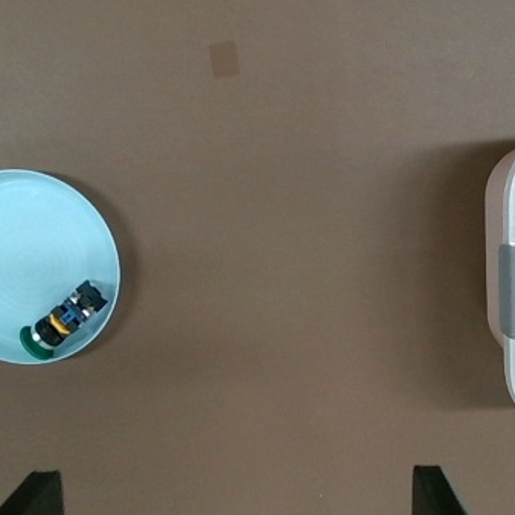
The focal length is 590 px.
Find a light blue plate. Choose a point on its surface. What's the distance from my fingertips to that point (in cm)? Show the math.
Where the fingertips would meet: pixel (241, 478), depth: about 16.4 cm
Light blue plate: pixel (15, 239), depth: about 56.4 cm
Forward = object depth - fingertip depth = 56.4 - 16.4 = 40.0 cm
Right of the fingertips: about -24.2 cm
Down from the fingertips: about -7.7 cm
Total distance = sqrt(forward^2 + right^2 + down^2) = sqrt(40.0^2 + (-24.2)^2 + (-7.7)^2) = 47.4 cm
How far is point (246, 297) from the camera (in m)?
0.565
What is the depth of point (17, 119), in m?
0.546
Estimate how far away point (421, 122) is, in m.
0.532
